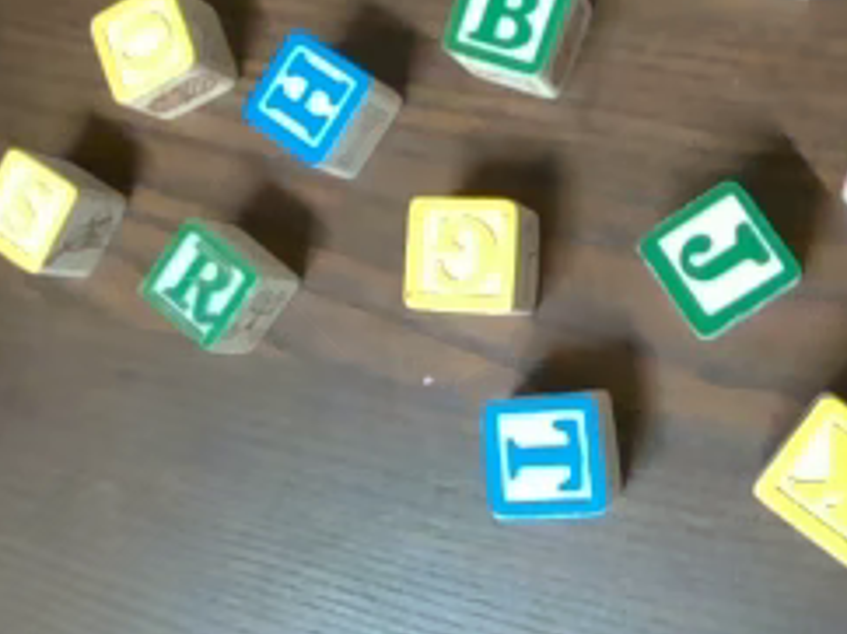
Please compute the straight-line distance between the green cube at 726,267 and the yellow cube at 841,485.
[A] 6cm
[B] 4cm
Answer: [A]
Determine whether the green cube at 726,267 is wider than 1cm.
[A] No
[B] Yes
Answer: [B]
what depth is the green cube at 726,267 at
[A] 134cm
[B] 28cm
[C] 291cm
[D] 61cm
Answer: [B]
